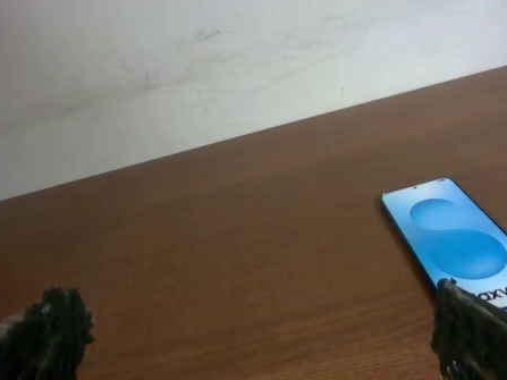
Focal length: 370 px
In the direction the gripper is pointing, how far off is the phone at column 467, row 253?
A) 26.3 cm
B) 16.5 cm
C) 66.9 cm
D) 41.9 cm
B) 16.5 cm
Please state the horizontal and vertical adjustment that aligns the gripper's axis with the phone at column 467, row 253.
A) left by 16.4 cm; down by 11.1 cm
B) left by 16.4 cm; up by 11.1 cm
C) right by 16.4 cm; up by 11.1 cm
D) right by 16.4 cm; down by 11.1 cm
D) right by 16.4 cm; down by 11.1 cm
